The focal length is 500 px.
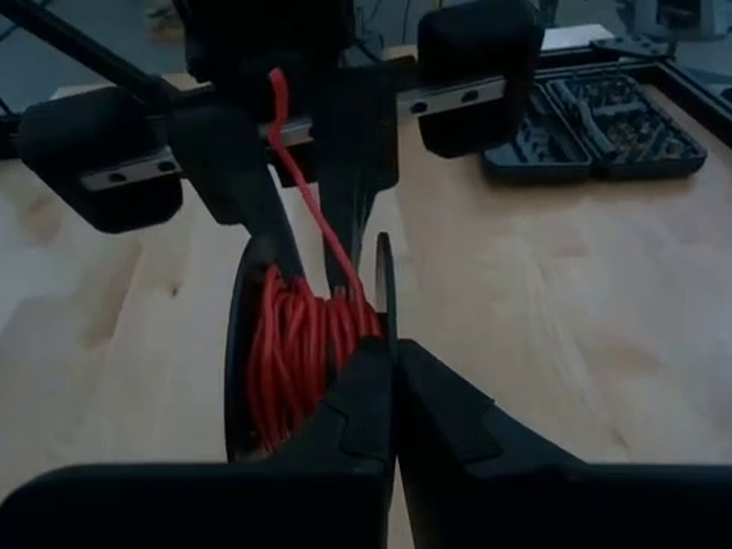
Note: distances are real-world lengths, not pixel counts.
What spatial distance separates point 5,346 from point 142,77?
29.8 centimetres

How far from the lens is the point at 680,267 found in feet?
1.145

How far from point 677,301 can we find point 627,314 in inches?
1.45

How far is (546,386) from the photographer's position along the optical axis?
288 millimetres

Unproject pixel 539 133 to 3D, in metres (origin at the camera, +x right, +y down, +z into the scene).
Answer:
(0.159, -0.130, 0.465)

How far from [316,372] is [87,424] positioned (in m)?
0.242

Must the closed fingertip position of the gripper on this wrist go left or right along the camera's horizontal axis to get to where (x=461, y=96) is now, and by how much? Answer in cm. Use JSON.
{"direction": "right", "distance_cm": 3.1}

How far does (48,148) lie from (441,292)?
0.813 feet

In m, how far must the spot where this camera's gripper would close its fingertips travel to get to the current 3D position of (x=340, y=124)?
0.095

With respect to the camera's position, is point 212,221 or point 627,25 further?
point 627,25

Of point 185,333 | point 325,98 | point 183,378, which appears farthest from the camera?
point 185,333

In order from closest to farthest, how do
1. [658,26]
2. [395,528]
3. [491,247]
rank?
[395,528]
[491,247]
[658,26]

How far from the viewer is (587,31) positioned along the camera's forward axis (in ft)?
2.090

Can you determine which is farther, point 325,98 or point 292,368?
point 325,98

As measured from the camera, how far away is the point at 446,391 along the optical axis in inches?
3.11

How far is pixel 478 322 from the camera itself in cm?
32.3

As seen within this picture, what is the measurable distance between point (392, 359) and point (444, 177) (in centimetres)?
36.7

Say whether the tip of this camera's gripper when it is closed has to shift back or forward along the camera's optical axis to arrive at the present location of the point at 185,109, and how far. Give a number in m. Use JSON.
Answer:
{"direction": "forward", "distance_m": 0.065}

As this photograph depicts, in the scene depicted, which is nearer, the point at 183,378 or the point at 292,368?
the point at 292,368

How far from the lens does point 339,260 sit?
149mm

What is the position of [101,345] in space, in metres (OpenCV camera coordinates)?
(-0.180, 0.048, 0.326)

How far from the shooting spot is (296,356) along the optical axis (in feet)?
0.368

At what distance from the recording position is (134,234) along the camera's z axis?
412 mm

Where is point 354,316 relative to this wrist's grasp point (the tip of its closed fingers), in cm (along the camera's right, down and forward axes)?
(-0.8, -0.9, 0.9)

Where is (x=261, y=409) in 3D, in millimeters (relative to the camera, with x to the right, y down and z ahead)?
(-24, 30, 110)

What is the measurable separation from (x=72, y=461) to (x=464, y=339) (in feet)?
0.788

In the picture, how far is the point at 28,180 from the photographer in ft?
1.585
